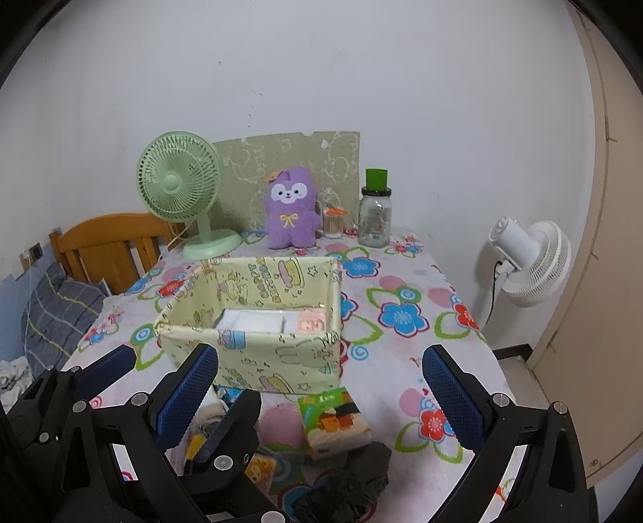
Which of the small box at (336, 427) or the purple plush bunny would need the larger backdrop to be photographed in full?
The purple plush bunny

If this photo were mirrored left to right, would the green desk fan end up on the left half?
No

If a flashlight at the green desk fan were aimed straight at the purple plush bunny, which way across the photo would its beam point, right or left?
Right

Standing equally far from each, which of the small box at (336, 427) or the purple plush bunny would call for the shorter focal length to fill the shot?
The purple plush bunny

